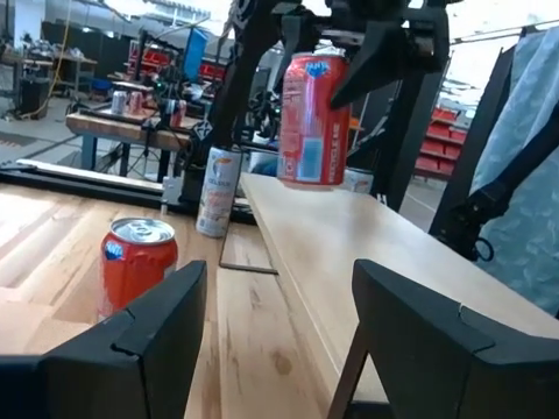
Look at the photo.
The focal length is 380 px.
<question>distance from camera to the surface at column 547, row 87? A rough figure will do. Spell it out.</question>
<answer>Eighty-six inches</answer>
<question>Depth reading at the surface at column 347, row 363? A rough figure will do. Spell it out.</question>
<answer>Six inches</answer>
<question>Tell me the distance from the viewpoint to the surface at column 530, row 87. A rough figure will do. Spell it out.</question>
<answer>Eighty-eight inches</answer>
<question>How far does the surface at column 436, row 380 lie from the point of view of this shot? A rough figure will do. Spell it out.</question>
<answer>Three inches</answer>
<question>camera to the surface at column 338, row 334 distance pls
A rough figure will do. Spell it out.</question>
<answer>Seven inches</answer>
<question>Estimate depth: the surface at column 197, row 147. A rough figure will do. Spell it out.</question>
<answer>Twenty-seven inches</answer>
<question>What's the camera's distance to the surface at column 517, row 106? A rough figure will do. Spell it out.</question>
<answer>Eighty-nine inches</answer>
